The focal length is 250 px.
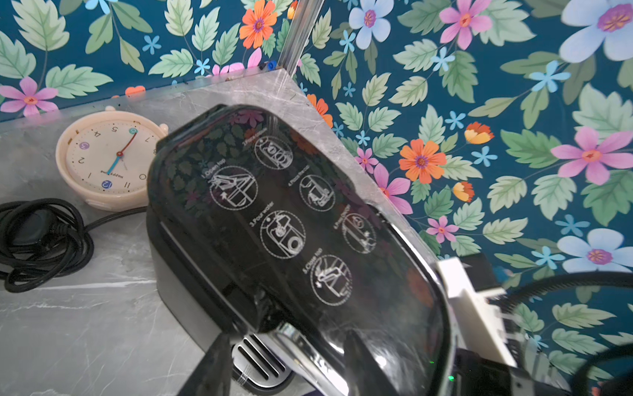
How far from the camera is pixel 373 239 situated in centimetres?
14.0

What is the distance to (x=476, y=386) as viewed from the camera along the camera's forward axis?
187mm

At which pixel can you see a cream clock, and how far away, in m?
[108,159], 0.288 m

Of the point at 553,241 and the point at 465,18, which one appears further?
the point at 553,241

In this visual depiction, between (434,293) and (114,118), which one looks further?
(114,118)

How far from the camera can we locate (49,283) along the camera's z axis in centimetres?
23.8

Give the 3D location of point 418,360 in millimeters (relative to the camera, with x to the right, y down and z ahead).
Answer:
(49, 74, 127)

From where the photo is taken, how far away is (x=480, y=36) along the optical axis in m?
0.39

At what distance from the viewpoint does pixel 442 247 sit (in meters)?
0.58

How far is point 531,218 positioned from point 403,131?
0.823 ft

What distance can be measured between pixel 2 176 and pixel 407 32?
596mm

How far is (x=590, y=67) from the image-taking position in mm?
340

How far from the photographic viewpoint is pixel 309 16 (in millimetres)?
522

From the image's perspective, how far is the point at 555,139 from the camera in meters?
0.39

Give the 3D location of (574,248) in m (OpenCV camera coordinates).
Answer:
(0.401, 0.074, 0.433)

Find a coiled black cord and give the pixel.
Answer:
[27,239]

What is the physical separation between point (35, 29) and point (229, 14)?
26.3 centimetres

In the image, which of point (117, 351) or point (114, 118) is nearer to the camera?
point (117, 351)

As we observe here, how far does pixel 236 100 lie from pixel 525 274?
2.009ft
